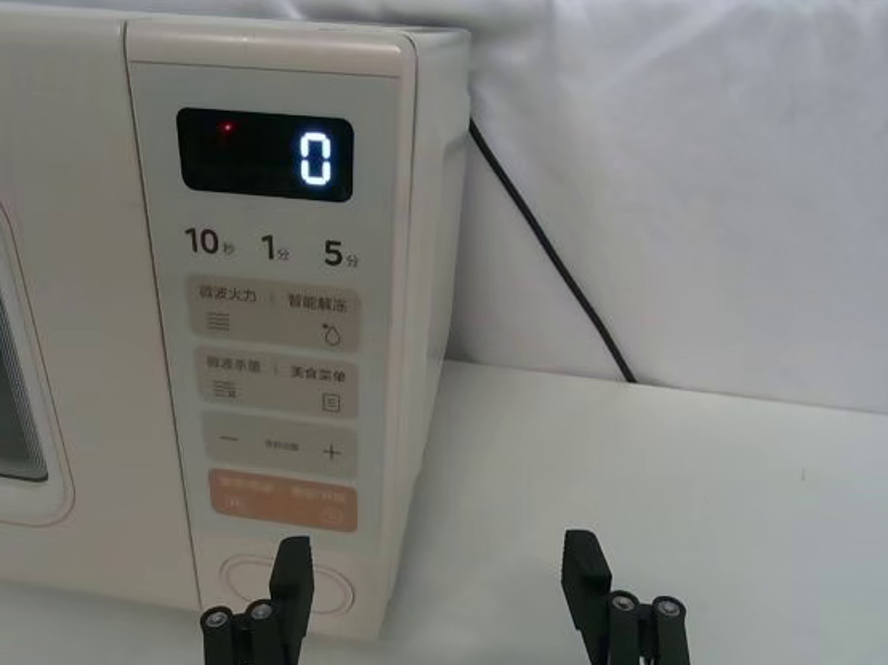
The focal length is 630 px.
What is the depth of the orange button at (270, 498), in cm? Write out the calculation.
Actual span ≈ 5.7 cm
Edges: (211, 490), (355, 510)
Apparent span = √((355 − 211)² + (510 − 490)²) = 145 px
Depth = focal length × actual span / apparent span = 630 × 5.7 / 145 = 24.8 cm
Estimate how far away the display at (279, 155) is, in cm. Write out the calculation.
Actual span ≈ 5.2 cm
Edges: (179, 149), (352, 160)
Apparent span = √((352 − 179)² + (160 − 149)²) = 173 px
Depth = focal length × actual span / apparent span = 630 × 5.2 / 173 = 18.9 cm
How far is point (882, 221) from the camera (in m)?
0.42
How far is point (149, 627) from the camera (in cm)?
29.2
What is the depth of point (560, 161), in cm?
44.6
